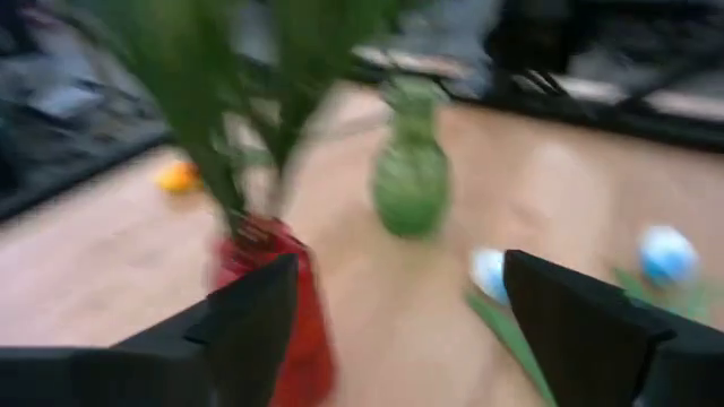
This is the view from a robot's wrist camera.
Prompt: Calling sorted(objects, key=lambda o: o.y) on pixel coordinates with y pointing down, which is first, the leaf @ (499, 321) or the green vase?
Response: The green vase.

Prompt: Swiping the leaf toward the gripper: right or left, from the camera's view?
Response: Left.

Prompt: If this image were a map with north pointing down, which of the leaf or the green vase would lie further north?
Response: The leaf.

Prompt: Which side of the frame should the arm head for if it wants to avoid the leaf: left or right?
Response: Left.

